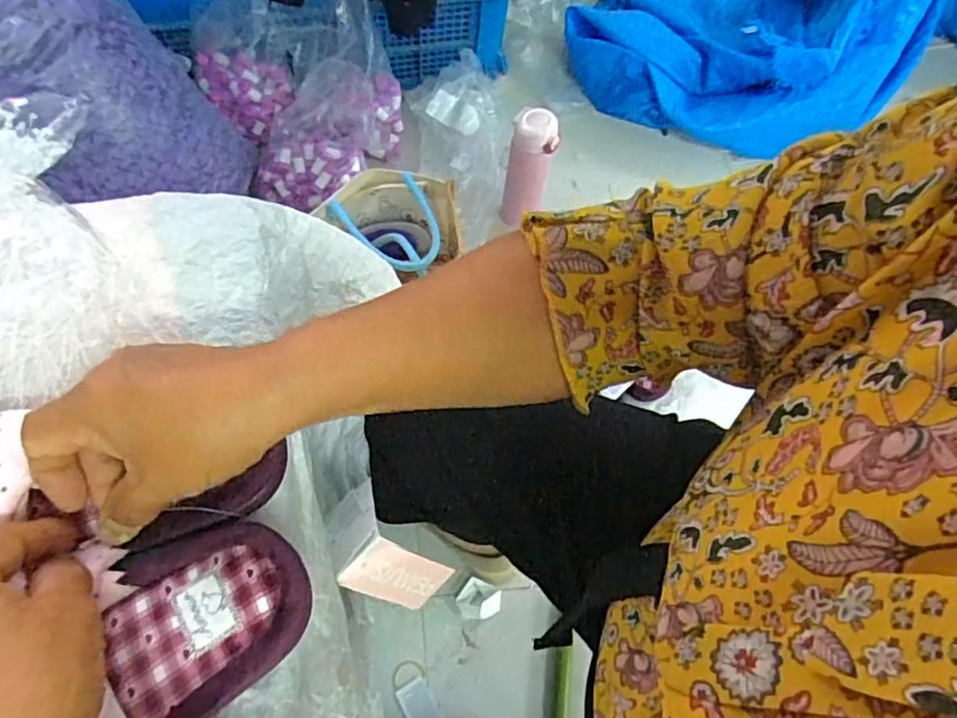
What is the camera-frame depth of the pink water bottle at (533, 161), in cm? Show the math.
Edges: (538, 107), (517, 227)
Actual size parallel to the image plane ≈ 18.8 cm
Size in the image = √((538 - 517)² + (227 - 107)²) = 122 px
Focal length ≈ 630 px
Depth = focal length · actual size / size in the image = 630 · 18.8 / 122 = 97.1 cm
